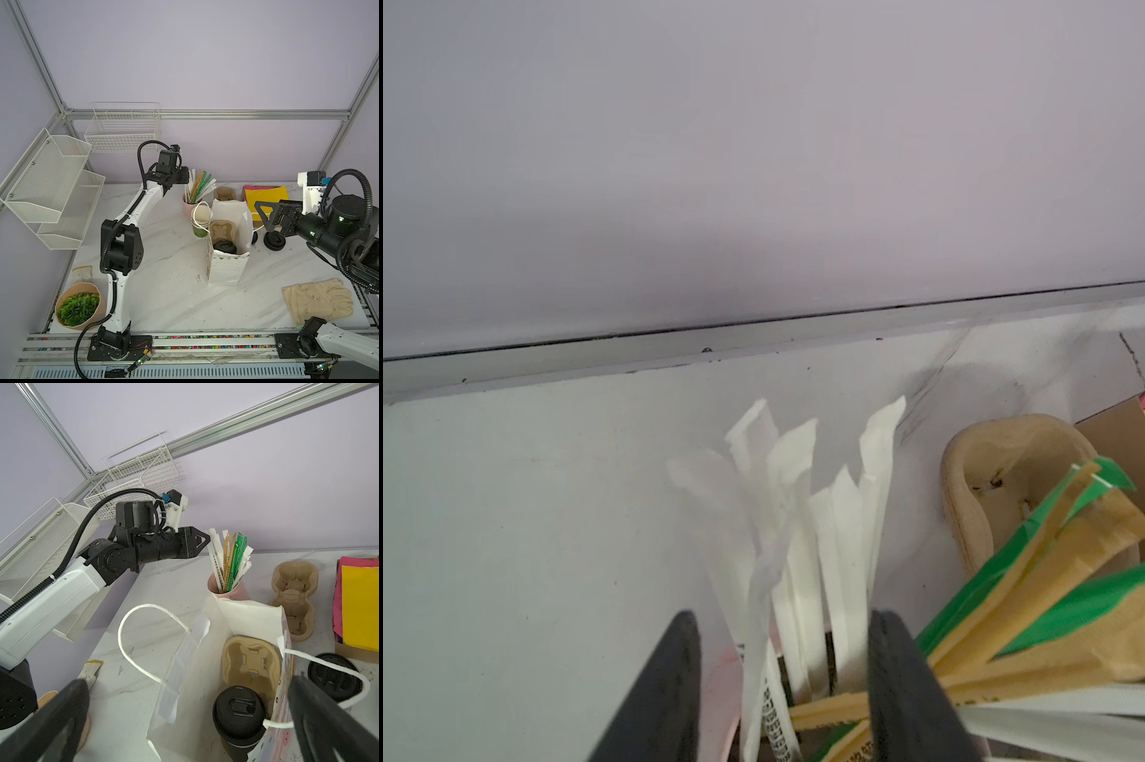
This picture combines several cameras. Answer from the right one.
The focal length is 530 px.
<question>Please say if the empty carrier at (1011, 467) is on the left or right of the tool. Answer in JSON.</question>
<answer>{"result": "right"}</answer>
